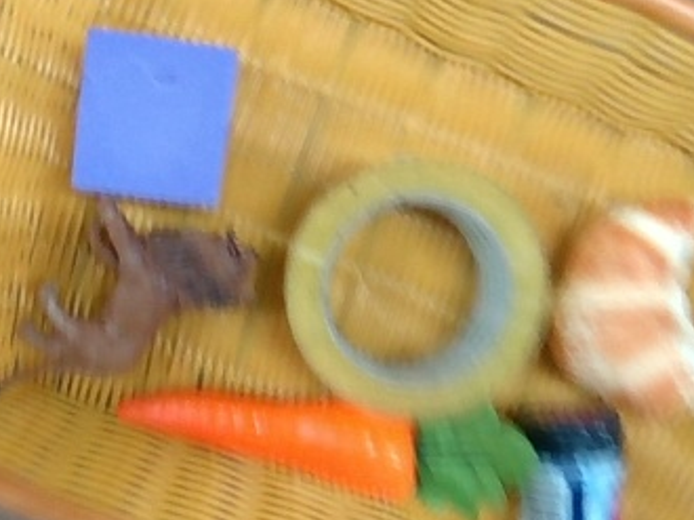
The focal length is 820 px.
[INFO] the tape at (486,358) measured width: 11.3 centimeters
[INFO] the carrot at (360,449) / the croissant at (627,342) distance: 12.5 centimeters
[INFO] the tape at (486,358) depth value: 35.7 centimeters
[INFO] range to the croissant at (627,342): 35.0 centimeters
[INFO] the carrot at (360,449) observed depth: 36.7 centimeters
